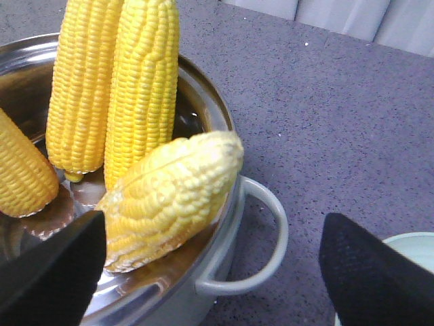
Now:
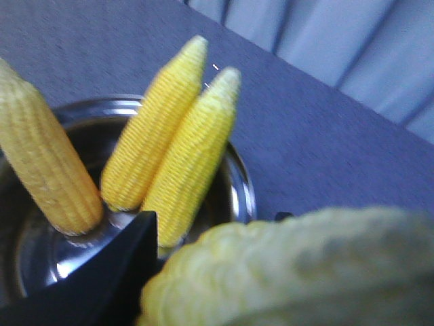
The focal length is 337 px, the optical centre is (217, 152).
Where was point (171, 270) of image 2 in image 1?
moved
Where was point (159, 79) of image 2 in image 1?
out of view
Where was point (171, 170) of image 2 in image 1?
[122, 99]
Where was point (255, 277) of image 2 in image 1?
moved
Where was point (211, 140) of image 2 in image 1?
[158, 44]
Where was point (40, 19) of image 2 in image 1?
out of view
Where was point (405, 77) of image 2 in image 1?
out of view
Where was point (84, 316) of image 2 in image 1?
on the gripper
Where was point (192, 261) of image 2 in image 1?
moved
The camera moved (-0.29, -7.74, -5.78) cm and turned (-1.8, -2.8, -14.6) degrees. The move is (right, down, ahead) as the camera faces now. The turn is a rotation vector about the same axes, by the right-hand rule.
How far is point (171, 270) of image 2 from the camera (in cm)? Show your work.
Same point in image 1: it moved, so can't triangulate
Depth ~ 8.1 cm
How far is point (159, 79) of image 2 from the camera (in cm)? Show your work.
Same point in image 1: out of view, so can't triangulate
Depth ~ 29.8 cm
